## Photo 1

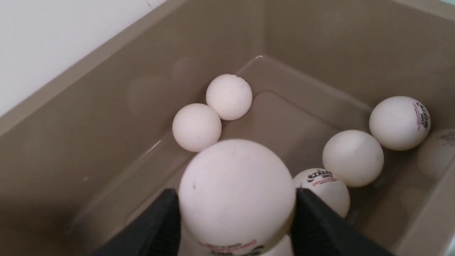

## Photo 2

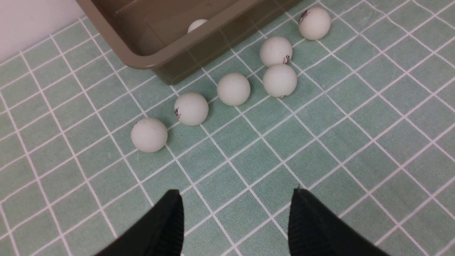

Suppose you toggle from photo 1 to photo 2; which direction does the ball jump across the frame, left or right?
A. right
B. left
B
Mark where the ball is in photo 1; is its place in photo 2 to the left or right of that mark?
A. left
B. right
A
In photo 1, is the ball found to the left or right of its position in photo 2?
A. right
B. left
A
